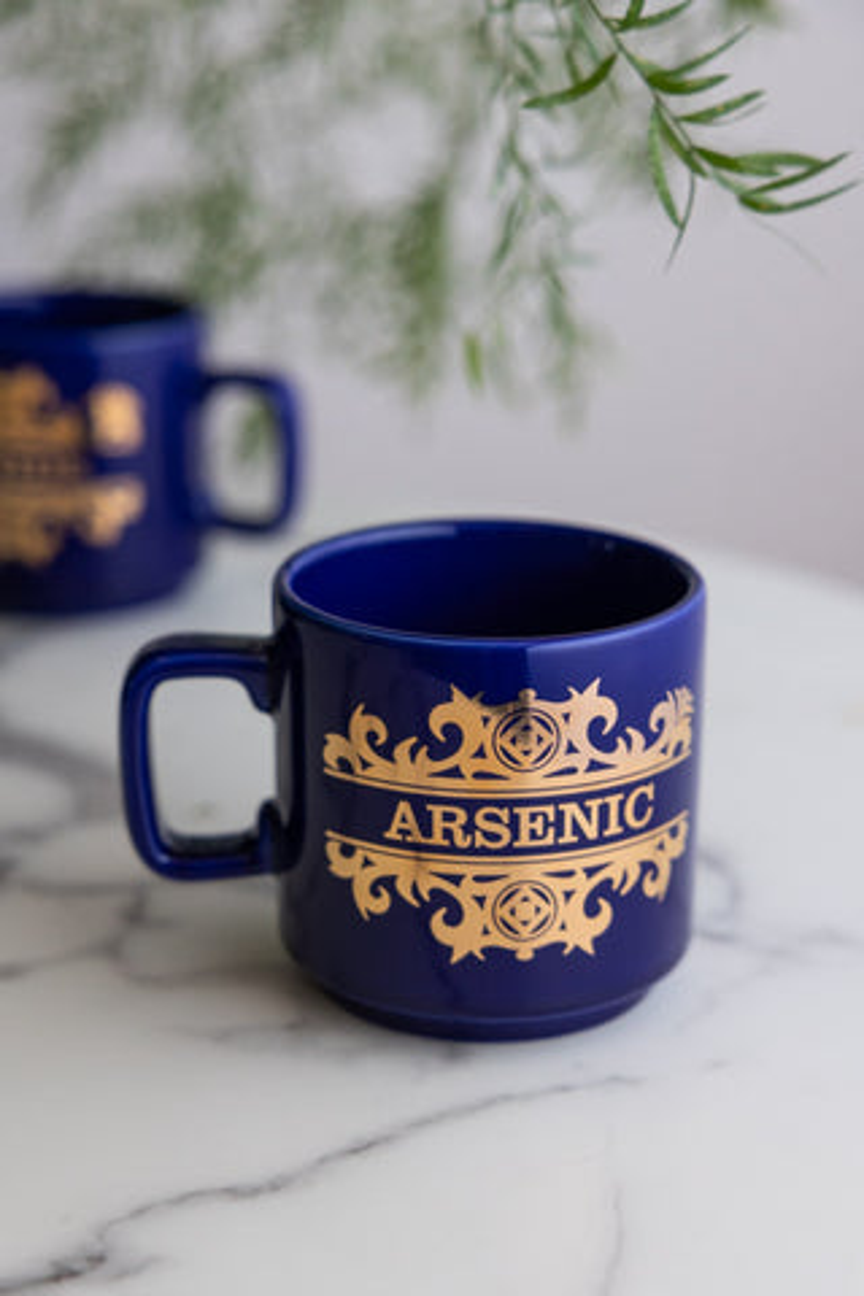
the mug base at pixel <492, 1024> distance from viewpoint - 549 mm.
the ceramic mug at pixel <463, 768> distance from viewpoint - 528 mm.
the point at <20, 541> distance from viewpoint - 798 mm.
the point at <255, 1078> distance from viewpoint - 552 mm.
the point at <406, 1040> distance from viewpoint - 563 mm.
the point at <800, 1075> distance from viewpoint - 556 mm.
